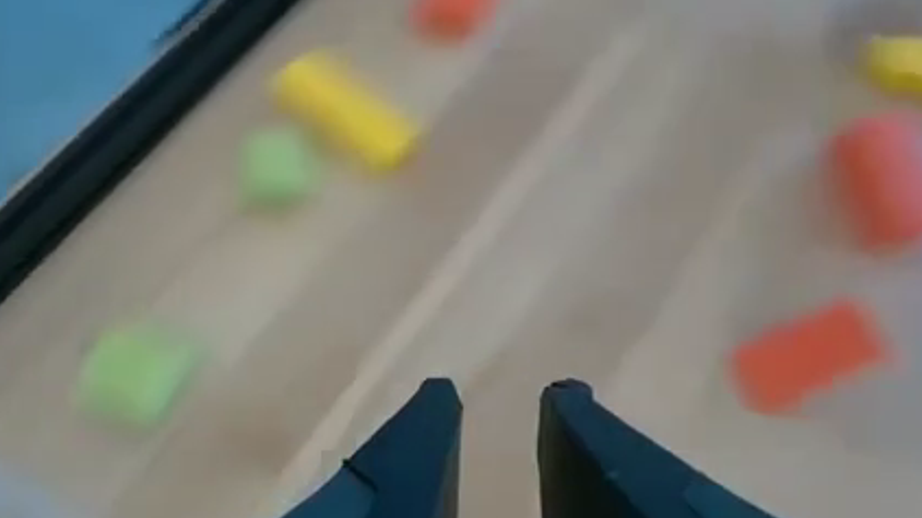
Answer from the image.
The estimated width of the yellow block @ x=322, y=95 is 3.2 cm.
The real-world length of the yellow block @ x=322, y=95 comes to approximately 7.5 cm.
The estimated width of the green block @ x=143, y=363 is 3.7 cm.
